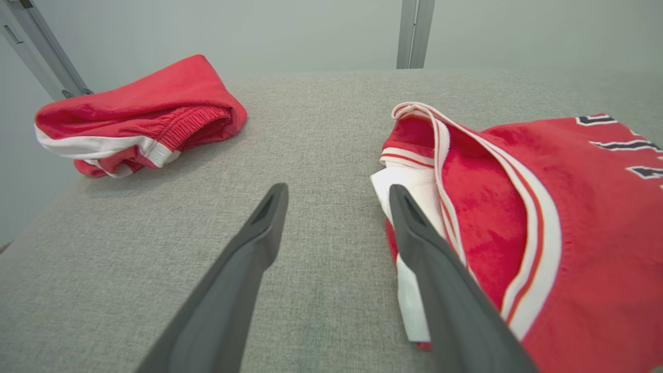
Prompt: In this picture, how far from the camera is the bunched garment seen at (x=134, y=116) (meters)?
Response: 0.205 meters

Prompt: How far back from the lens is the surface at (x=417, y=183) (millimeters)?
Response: 163 millimeters

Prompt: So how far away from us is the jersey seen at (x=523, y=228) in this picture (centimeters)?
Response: 13.1 centimeters

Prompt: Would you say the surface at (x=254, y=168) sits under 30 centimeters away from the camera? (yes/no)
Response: yes

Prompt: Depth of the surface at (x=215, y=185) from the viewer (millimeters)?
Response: 212 millimeters

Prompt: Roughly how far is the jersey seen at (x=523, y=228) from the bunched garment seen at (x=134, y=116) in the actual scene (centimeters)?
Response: 28.5 centimeters

